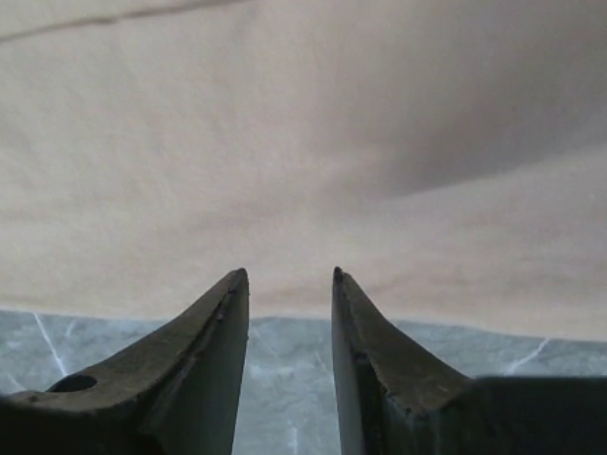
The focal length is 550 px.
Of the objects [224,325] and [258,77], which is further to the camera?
[258,77]

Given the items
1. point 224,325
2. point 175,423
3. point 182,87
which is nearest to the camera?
point 175,423

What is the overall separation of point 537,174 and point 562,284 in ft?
0.15

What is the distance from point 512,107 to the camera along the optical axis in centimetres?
15.6

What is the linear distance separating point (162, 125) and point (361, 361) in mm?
127

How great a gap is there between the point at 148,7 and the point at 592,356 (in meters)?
0.20

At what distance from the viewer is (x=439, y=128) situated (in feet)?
0.54

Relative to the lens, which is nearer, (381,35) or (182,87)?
(381,35)

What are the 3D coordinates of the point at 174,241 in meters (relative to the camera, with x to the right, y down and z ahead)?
(-0.051, 0.005, 0.216)

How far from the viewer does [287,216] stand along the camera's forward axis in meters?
0.20

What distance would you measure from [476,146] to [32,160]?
0.16m

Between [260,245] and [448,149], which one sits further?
[260,245]

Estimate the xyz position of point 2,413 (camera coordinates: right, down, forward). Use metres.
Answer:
(-0.021, 0.013, 0.038)

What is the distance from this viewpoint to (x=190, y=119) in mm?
181

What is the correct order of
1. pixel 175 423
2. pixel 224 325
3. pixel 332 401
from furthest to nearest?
1. pixel 332 401
2. pixel 224 325
3. pixel 175 423

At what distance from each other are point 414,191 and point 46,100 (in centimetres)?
12.9

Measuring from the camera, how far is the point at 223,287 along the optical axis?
130 mm

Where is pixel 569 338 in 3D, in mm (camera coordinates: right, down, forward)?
(99, 41, 203)

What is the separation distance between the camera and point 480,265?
19.2 centimetres

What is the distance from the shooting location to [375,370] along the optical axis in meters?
0.08

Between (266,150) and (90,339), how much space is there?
5.91 inches

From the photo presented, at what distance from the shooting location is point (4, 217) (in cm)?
22.9

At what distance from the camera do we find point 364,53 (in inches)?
6.12
